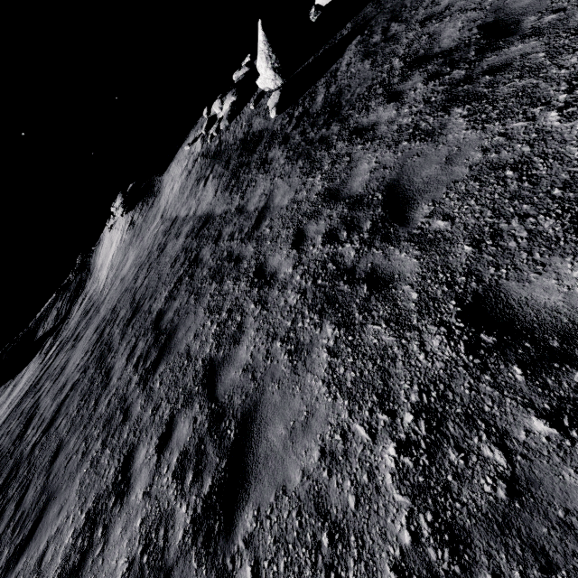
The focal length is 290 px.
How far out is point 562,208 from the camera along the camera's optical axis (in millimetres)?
2658

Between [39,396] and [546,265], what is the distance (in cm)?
1726

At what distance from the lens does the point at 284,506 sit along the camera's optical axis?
274 centimetres

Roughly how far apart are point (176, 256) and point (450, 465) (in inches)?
413

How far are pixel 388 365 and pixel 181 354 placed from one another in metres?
4.61

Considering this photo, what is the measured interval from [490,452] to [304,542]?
167cm

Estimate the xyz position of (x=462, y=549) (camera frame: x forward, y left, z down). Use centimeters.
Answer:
(183, -110, 165)

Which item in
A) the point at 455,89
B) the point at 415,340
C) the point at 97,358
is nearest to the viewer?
the point at 415,340

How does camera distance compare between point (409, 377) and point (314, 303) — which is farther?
point (314, 303)

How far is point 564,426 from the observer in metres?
1.85

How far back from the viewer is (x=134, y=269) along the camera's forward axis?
14.5 metres

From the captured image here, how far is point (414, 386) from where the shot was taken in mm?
2590

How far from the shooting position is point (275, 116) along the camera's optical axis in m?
11.5

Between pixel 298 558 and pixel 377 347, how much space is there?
1958 mm

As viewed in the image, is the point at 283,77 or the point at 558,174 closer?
the point at 558,174

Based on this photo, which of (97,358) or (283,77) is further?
(283,77)

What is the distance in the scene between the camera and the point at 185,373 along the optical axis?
5.48 m

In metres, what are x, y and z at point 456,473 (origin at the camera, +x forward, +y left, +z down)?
(2.06, -1.19, 1.32)

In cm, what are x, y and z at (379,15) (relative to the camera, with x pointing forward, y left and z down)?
(1009, -317, -954)

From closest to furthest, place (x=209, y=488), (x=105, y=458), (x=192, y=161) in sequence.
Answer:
(x=209, y=488)
(x=105, y=458)
(x=192, y=161)

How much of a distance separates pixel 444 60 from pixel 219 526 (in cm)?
866

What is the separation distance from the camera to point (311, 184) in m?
6.76

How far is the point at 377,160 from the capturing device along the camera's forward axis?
211 inches
